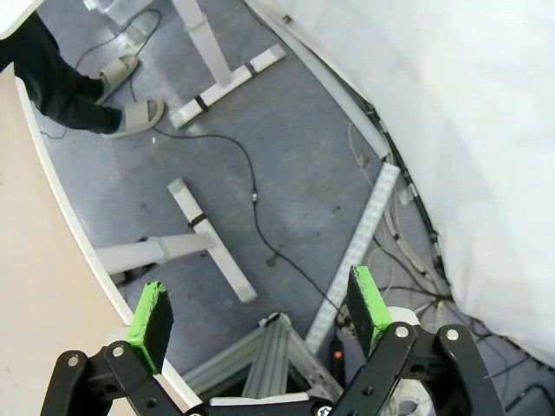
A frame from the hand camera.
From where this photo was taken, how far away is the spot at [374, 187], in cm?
110.2
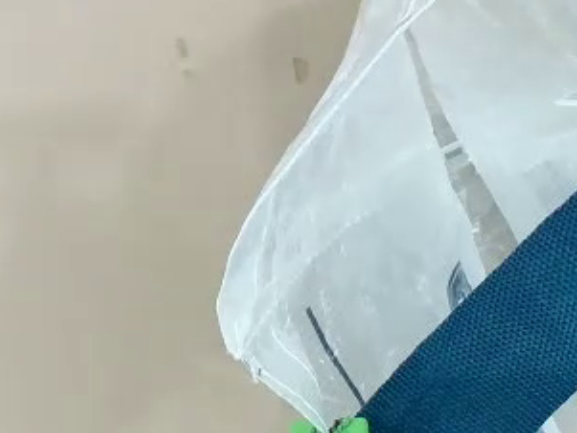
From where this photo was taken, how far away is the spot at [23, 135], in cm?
33.2
